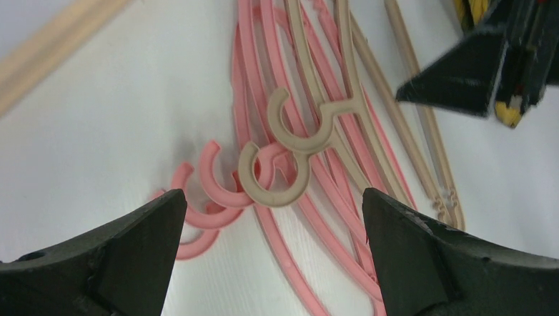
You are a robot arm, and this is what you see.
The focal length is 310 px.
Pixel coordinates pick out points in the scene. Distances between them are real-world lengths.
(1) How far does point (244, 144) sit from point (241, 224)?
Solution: 8.6 centimetres
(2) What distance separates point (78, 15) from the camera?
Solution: 27.3 centimetres
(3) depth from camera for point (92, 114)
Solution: 30.6 centimetres
